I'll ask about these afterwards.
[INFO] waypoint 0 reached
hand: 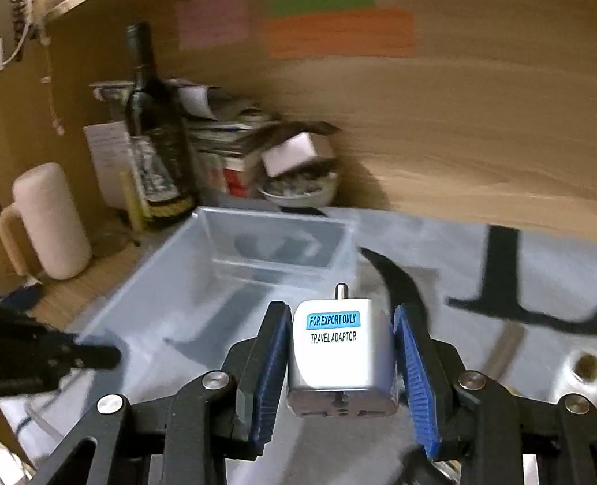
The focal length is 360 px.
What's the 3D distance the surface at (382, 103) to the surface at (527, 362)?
The actual distance between the surface at (382, 103) and the surface at (527, 362) is close to 0.35 metres.

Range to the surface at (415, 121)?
By my estimate, the surface at (415, 121) is 0.42 metres from the camera.

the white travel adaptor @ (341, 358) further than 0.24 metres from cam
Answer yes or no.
no

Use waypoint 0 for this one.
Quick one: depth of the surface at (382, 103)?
The distance from the camera to the surface at (382, 103) is 0.43 metres.

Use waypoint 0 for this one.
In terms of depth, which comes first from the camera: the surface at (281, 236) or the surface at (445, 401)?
Comparing the surface at (281, 236) with the surface at (445, 401), the nearer to the camera is the surface at (445, 401).

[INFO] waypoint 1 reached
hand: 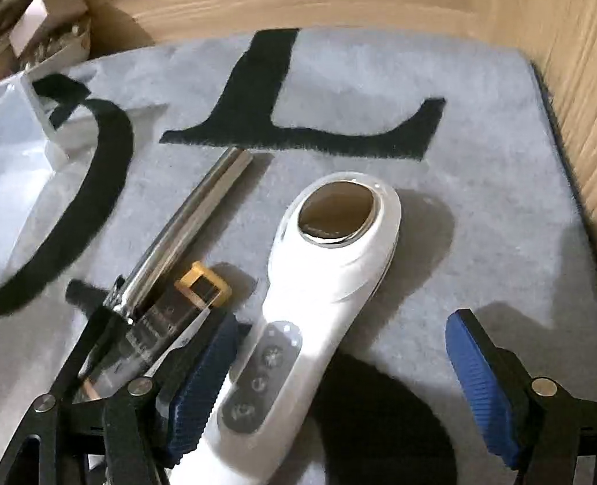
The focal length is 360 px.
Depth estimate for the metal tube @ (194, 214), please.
The metal tube @ (194, 214) lies at roughly 0.17 metres from the camera.

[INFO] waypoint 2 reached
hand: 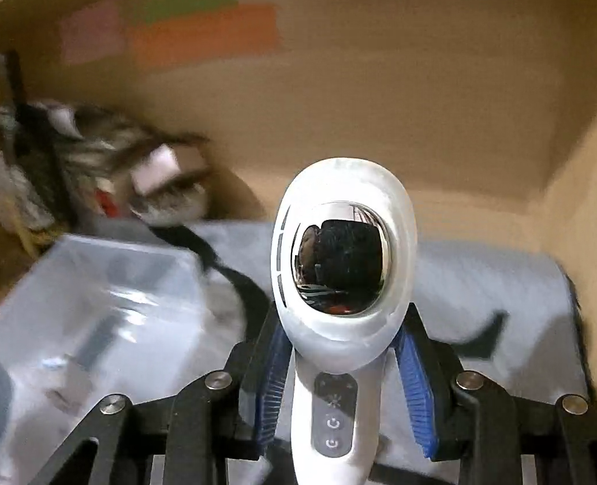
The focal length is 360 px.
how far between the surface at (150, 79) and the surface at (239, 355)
The surface at (150, 79) and the surface at (239, 355) are 0.46 metres apart.

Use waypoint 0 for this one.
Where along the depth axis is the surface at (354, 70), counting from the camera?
In camera coordinates, the surface at (354, 70) has a depth of 0.42 metres.

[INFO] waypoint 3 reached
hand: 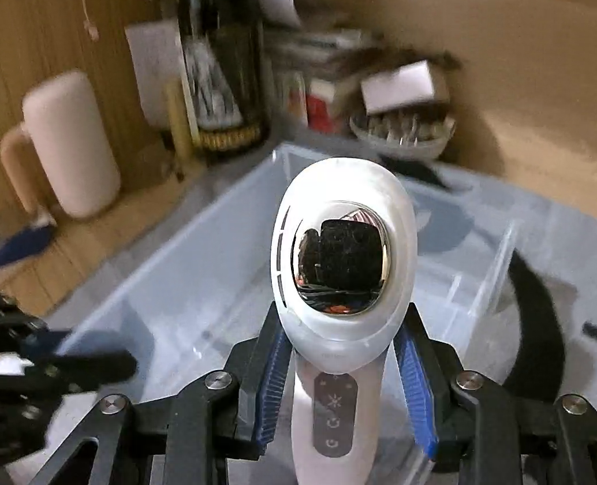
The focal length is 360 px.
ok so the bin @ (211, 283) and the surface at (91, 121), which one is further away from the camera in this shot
In terms of distance to the camera, between the bin @ (211, 283) and the surface at (91, 121) the larger belongs to the surface at (91, 121).

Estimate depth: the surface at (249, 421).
The surface at (249, 421) lies at roughly 0.07 metres from the camera.

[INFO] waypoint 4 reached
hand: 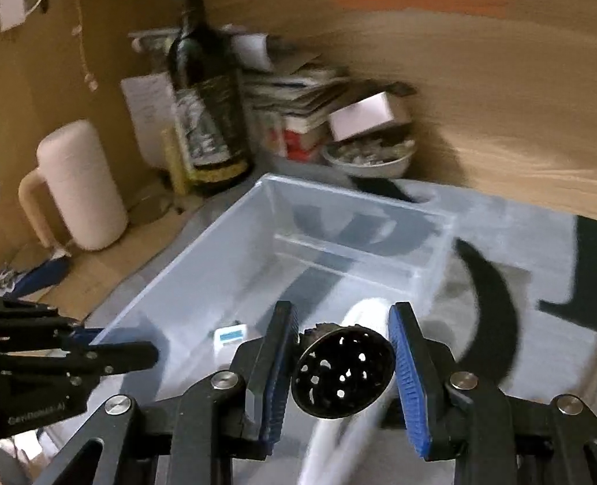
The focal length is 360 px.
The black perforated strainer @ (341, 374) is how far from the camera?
From the lens, the black perforated strainer @ (341, 374) is about 0.10 metres away.

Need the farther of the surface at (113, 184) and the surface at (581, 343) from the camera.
Ranking the surface at (113, 184) and the surface at (581, 343) by depth, the farther comes out as the surface at (113, 184).

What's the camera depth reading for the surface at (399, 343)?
By my estimate, the surface at (399, 343) is 0.10 metres from the camera.

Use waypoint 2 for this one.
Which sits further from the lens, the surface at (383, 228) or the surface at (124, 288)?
Of the surface at (124, 288) and the surface at (383, 228), the more distant from the viewpoint is the surface at (124, 288).

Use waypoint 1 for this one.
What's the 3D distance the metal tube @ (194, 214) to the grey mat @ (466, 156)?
Going straight from the metal tube @ (194, 214) to the grey mat @ (466, 156) covers 0.15 metres.

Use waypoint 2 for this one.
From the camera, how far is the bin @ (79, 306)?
The estimated depth of the bin @ (79, 306) from the camera is 0.32 metres.

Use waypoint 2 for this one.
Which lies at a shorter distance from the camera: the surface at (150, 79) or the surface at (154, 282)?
Between the surface at (154, 282) and the surface at (150, 79), the nearer to the camera turns out to be the surface at (154, 282).

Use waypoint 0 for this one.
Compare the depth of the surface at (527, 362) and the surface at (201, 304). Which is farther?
As for the surface at (527, 362) and the surface at (201, 304), the farther away is the surface at (201, 304).

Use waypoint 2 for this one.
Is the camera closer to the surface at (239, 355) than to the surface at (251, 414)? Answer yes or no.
no

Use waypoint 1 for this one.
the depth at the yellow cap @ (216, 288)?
The estimated depth of the yellow cap @ (216, 288) from the camera is 0.14 metres.

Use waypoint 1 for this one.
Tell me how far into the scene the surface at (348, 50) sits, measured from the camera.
The z-distance from the camera to the surface at (348, 50) is 0.24 metres.

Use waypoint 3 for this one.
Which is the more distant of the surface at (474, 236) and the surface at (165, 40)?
Of the surface at (474, 236) and the surface at (165, 40), the more distant from the viewpoint is the surface at (165, 40).

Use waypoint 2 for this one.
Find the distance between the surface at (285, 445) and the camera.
Looking through the camera, the surface at (285, 445) is about 0.21 metres away.

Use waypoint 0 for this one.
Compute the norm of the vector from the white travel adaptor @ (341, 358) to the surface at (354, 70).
A string stretched from the white travel adaptor @ (341, 358) to the surface at (354, 70) would measure 0.42 metres.

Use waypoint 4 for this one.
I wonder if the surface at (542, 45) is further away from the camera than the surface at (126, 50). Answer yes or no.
no

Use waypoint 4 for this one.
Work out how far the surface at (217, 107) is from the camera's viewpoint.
Looking through the camera, the surface at (217, 107) is about 0.34 metres away.

